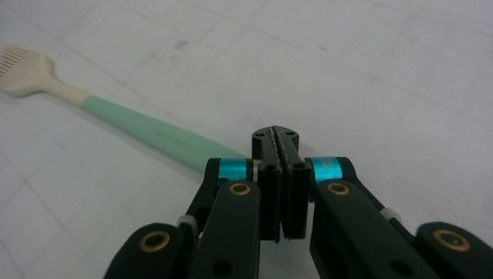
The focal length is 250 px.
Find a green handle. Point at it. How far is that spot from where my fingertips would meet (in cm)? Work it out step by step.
Where the fingertips would meet: pixel (266, 153), depth ≈ 11.2 cm
Green handle: pixel (180, 143), depth ≈ 12.5 cm
Ahead = object depth - fingertip depth = 12.5 - 11.2 = 1.3 cm
Right of the fingertips ≈ -4.1 cm
Down from the fingertips ≈ -0.4 cm
Distance = sqrt(ahead^2 + right^2 + down^2) = sqrt(1.3^2 + (-4.1)^2 + (-0.4)^2) = 4.3 cm
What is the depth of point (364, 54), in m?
0.13
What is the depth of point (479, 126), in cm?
10.5
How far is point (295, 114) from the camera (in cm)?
12.2
